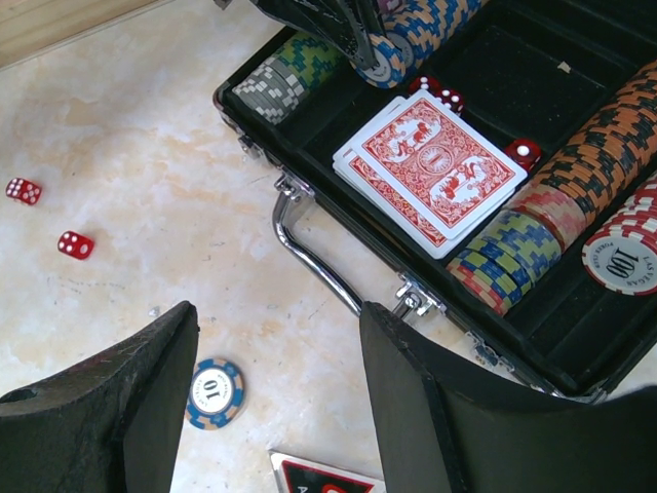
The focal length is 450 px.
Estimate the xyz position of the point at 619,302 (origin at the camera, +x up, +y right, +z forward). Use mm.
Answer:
(-31, 158, 253)

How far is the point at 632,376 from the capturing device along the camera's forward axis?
0.831 ft

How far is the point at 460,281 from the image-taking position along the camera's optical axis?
9.31 inches

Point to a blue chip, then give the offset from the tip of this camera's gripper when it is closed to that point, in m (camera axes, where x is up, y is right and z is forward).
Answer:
[216,391], offset (-0.070, -0.055, 0.125)

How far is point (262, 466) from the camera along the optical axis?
0.858 ft

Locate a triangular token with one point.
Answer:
(319, 479)

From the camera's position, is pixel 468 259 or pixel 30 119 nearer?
pixel 468 259

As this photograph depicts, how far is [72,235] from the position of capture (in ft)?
1.03

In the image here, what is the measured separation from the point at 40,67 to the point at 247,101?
253 mm

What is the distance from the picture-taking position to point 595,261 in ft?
0.83

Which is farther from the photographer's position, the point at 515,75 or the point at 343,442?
the point at 515,75

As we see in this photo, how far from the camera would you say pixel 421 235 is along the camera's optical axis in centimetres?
26.3

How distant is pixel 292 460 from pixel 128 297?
160 millimetres

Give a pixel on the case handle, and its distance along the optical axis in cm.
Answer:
(314,257), 29.2 cm

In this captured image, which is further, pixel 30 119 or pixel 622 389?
pixel 30 119

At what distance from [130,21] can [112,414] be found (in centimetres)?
42.9

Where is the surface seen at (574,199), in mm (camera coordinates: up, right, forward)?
(24, 127, 239)

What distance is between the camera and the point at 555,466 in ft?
0.16

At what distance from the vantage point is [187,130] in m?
0.35

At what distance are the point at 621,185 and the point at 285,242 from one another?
193 millimetres
